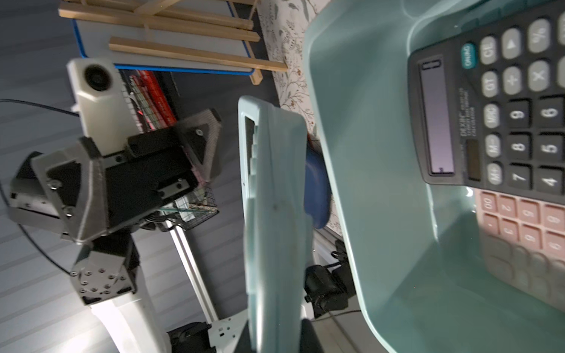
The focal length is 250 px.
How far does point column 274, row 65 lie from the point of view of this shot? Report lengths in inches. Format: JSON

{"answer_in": 22.6}

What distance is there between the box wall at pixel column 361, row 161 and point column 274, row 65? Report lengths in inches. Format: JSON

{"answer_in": 16.0}

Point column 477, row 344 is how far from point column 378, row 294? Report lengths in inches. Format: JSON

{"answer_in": 3.5}

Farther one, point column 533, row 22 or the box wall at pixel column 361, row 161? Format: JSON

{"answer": "box wall at pixel column 361, row 161"}

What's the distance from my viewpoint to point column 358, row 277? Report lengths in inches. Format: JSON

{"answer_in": 10.1}

